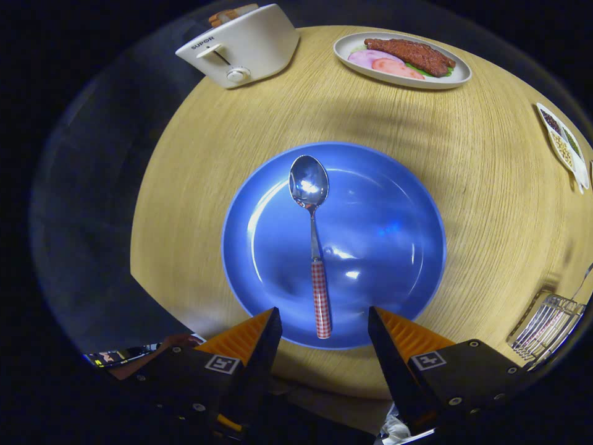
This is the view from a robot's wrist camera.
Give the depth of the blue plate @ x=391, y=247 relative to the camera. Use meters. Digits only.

0.163

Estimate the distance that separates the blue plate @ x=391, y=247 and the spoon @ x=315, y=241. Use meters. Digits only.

0.071

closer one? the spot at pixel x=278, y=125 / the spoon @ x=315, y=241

spoon @ x=315, y=241

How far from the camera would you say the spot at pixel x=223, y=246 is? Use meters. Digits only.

0.197

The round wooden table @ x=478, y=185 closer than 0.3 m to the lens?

Yep

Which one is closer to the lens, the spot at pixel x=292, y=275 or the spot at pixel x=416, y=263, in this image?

spot at pixel x=416, y=263

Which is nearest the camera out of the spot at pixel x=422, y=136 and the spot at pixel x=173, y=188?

spot at pixel x=422, y=136

